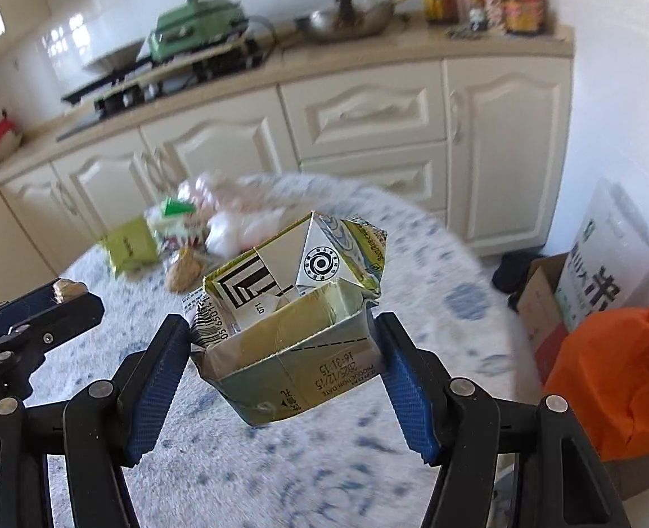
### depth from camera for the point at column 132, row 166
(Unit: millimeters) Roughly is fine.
about 869 millimetres

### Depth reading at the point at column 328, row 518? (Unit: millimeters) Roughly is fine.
about 176 millimetres

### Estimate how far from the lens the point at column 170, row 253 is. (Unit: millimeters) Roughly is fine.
about 390 millimetres

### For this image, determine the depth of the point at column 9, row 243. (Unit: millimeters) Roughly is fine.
about 957 millimetres

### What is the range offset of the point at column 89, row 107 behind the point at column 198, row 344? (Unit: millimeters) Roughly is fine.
about 1058 millimetres

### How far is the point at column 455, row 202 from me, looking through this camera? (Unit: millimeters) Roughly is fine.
about 968 millimetres

